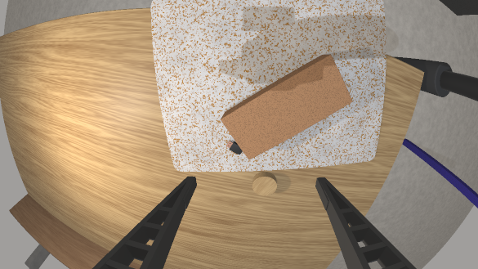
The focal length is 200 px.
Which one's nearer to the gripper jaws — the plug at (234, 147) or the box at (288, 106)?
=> box
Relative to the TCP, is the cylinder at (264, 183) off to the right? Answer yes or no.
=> Yes.
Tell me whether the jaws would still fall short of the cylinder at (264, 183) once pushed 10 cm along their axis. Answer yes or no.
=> Yes.
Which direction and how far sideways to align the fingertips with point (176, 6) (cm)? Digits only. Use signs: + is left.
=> +15.5
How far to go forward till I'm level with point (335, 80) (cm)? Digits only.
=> 22.7
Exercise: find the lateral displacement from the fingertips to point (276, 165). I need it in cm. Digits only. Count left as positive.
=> -4.3
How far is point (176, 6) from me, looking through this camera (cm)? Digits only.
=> 31.3
